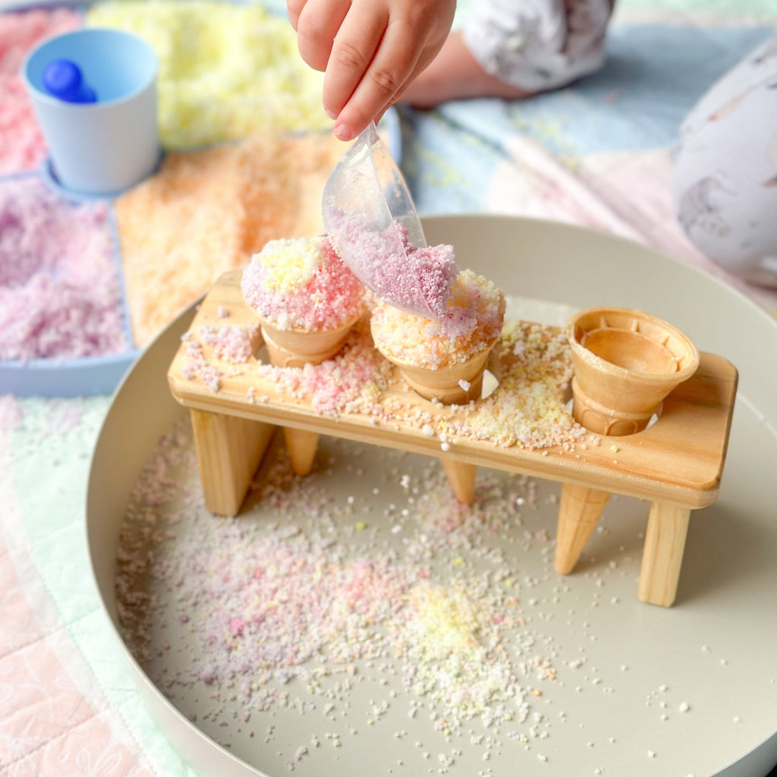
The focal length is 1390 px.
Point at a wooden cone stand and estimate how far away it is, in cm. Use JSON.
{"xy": [583, 477], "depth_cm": 54.5}
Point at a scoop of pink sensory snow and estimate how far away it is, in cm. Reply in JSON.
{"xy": [389, 237], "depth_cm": 53.5}
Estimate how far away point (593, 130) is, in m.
0.90
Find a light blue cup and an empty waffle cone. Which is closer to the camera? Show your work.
Light blue cup: pixel (102, 123), depth ≈ 78.7 cm
Empty waffle cone: pixel (624, 366), depth ≈ 55.8 cm
Compare the depths: 55.8 < 78.7
Closer: empty waffle cone
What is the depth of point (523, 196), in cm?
84.5
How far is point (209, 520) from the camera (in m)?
0.63
